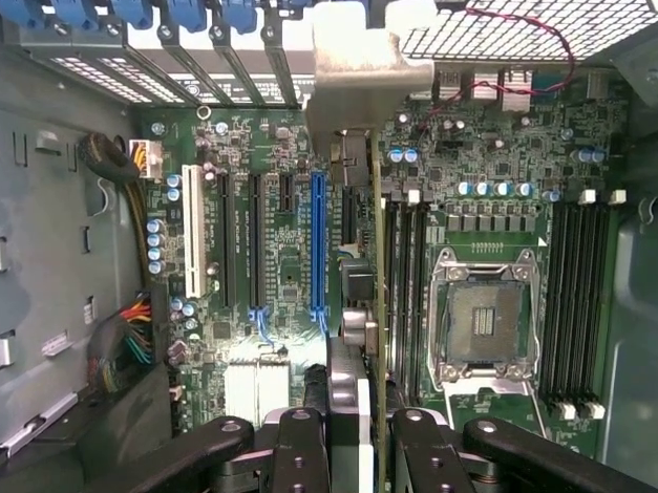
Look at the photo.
Input: the camera and pixel (474, 406) less than 23 in apart?
A) Yes
B) No
Output: A)
Input: Quick one: pixel (135, 469) or pixel (175, 190), which is farther out from the camera?
A) pixel (175, 190)
B) pixel (135, 469)
Output: A)
Input: Along the viewing direction, how far away is the green board at (487, 223)?
A) 6.8 in
B) 10.9 in
Output: B)
Input: How far from the camera would you say pixel (501, 270) is?
A) 11.1 in
B) 6.0 in
C) 3.3 in
D) 20.4 in
Output: A)
Input: How far away does pixel (310, 259) sit from the point where this was shot?
A) 11.1 in
B) 5.4 in
C) 2.7 in
D) 1.3 in
Output: A)
